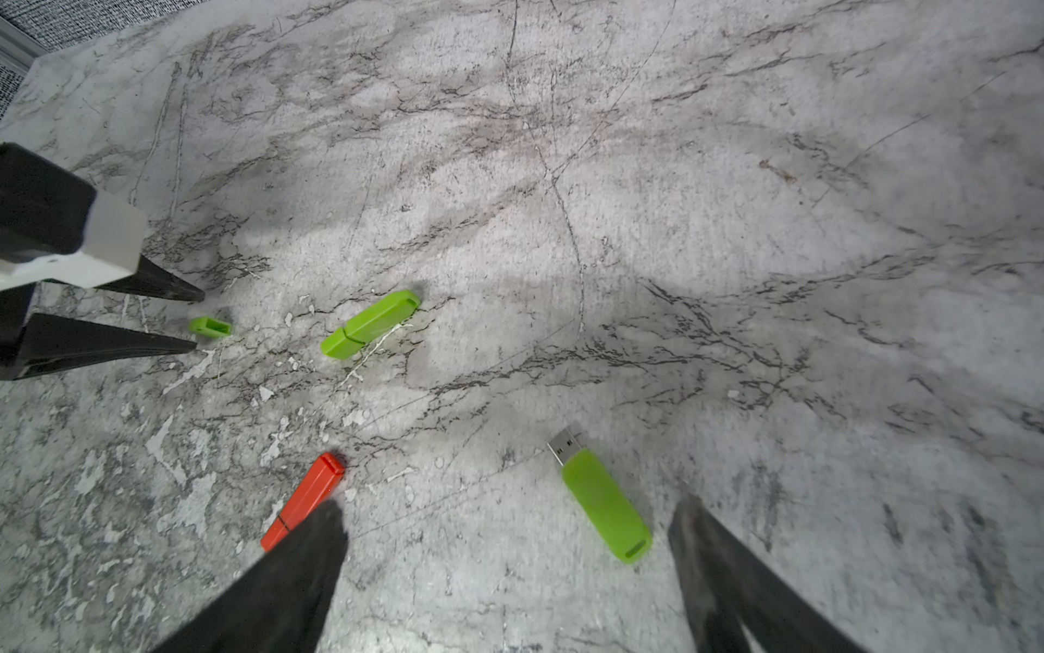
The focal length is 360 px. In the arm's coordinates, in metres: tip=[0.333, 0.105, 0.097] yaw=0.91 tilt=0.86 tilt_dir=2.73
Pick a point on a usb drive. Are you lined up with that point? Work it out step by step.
Usb drive: pixel (592, 486)
Going straight down, the gripper lands at: (561, 497)
Offset right in the picture ≈ 0.016 m
Offset up in the picture ≈ 0.005 m
Picture right, in the arm's axes = (cos(yaw), sin(yaw)) = (cos(0.91), sin(0.91)) = (0.614, 0.790)
Picture up, in the arm's axes = (-sin(yaw), cos(yaw)) = (-0.790, 0.614)
Move = offset right × picture right + offset up × picture up = 0.016 × (0.614, 0.790) + 0.005 × (-0.790, 0.614) = (0.006, 0.016) m
Target = tip + move = (0.333, 0.105) + (0.006, 0.016) = (0.339, 0.121) m
Length of the move = √(0.006² + 0.016²) = 0.017 m
Lined up (within 0.02 m)? 0.017 < 0.02, so yes
